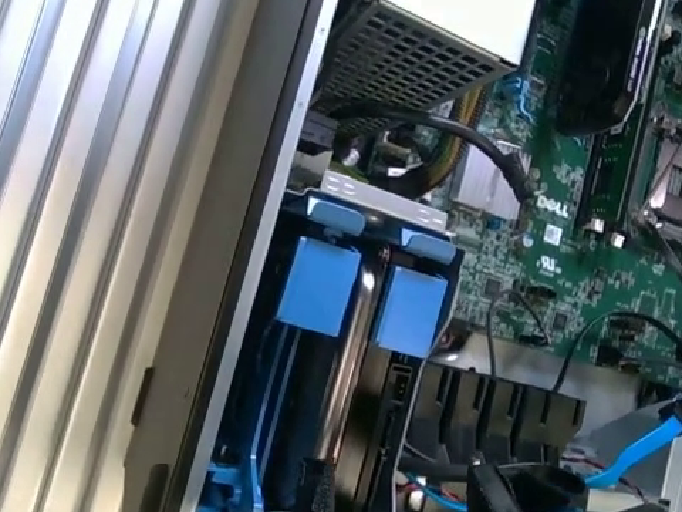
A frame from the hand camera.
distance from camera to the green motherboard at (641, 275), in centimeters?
39.4

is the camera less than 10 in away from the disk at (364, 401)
Yep

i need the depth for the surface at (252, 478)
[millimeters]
182

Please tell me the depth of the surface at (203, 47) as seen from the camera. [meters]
0.313

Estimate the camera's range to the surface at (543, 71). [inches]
14.3

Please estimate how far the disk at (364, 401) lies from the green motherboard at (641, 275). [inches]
11.8

